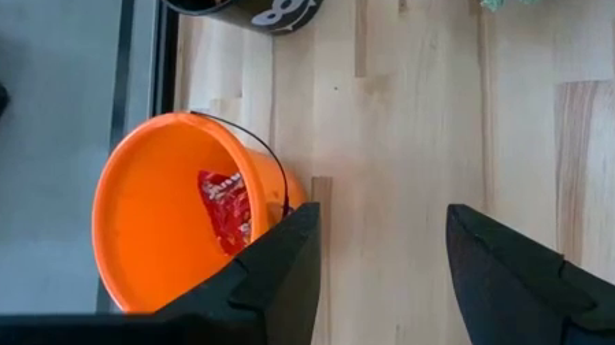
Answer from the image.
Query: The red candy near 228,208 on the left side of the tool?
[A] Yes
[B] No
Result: A
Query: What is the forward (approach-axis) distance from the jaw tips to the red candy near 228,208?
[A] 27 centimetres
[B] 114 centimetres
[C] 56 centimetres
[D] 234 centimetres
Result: A
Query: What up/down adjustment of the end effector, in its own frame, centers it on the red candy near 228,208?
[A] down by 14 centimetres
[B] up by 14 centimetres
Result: A
